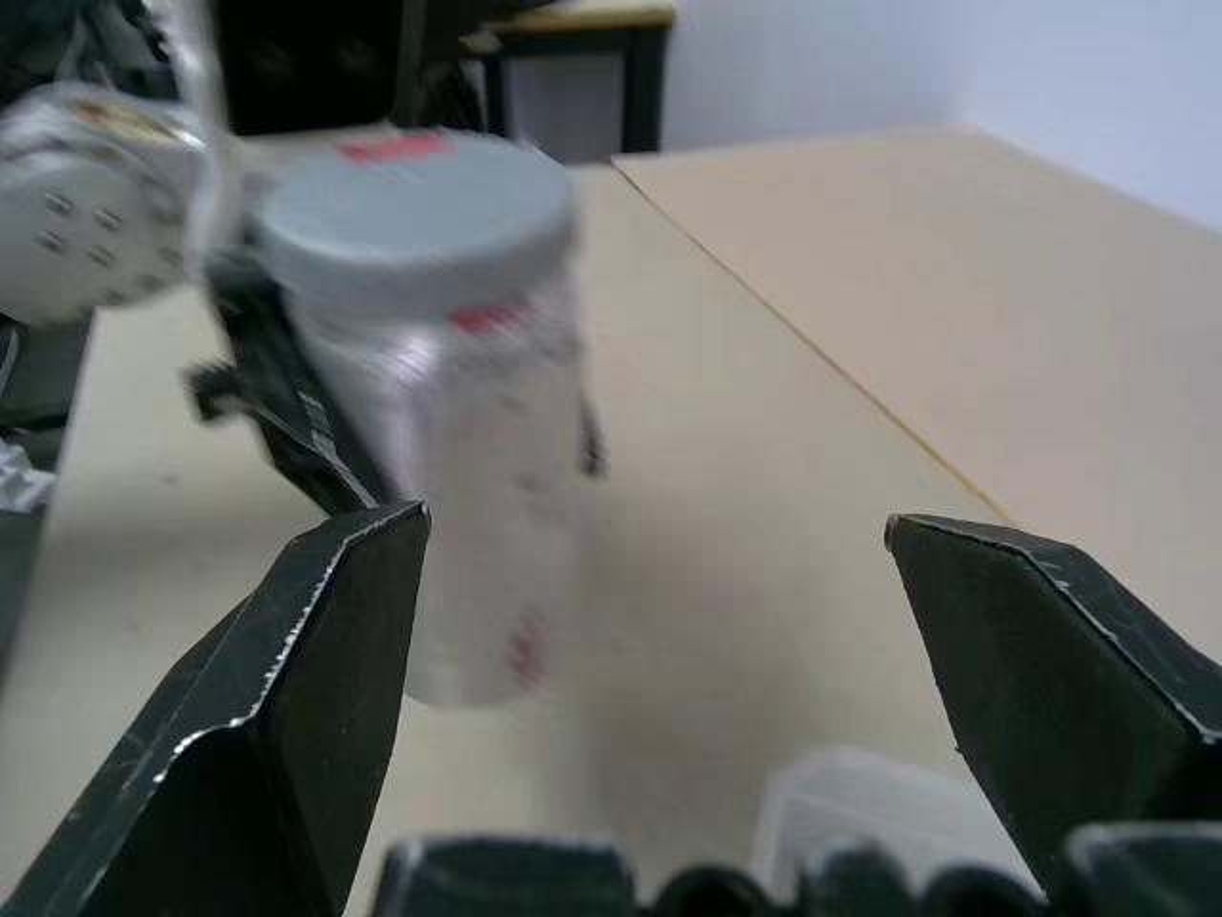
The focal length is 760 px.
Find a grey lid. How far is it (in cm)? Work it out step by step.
Location: (422, 224)
Edge pixels: (264, 249), (571, 198)
Span in pixels = sqrt((571 - 264)**2 + (249 - 198)**2) = 311 px
Physical span ~ 5.0 cm
Depth = focal length * physical span / span in pixels = 760 * 5.0 / 311 = 12.2 cm
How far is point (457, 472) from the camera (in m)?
0.125
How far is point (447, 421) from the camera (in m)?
0.120
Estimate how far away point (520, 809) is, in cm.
22.5
